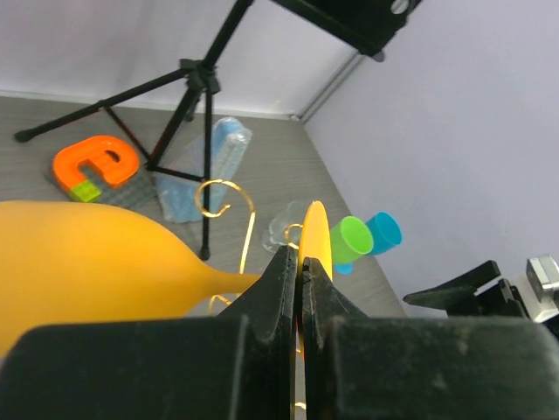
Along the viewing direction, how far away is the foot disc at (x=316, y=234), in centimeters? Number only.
15.5
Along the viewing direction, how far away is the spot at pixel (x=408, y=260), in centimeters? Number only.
98.9
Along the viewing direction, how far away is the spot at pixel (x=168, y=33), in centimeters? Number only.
73.3
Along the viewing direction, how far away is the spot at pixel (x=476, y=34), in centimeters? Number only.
81.2
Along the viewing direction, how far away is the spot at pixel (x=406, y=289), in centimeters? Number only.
98.8
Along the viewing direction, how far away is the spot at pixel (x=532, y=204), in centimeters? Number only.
76.5
